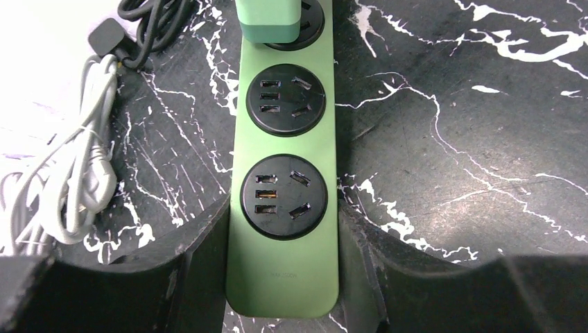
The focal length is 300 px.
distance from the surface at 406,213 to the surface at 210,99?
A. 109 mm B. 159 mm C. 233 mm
B

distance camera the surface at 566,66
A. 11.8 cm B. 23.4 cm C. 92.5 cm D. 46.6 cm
A

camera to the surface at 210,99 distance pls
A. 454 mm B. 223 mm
B

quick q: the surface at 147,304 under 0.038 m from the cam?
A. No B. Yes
A

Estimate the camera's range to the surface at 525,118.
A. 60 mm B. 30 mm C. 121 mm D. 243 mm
C

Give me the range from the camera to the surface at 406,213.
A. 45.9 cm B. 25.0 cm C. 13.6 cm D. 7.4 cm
C

